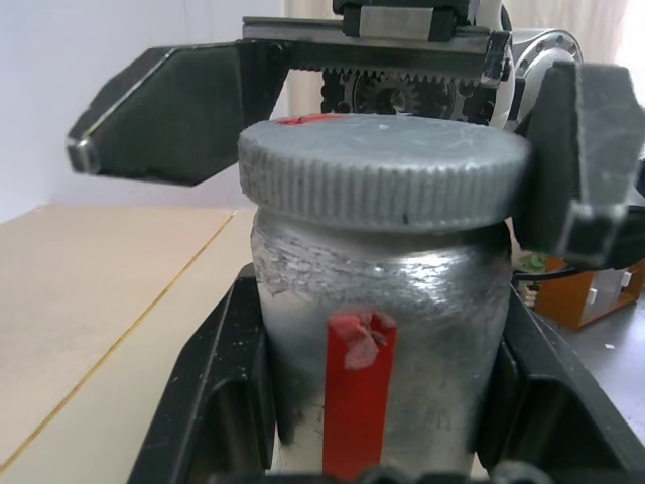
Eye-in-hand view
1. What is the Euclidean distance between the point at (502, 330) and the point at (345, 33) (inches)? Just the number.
3.3
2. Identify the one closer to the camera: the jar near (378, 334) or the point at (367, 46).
jar near (378, 334)
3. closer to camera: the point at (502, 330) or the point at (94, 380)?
point at (502, 330)
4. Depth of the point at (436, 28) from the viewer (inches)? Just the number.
3.7
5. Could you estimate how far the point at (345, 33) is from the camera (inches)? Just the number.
4.1
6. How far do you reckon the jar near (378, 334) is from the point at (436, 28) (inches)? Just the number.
3.0
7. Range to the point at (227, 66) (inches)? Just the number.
3.5
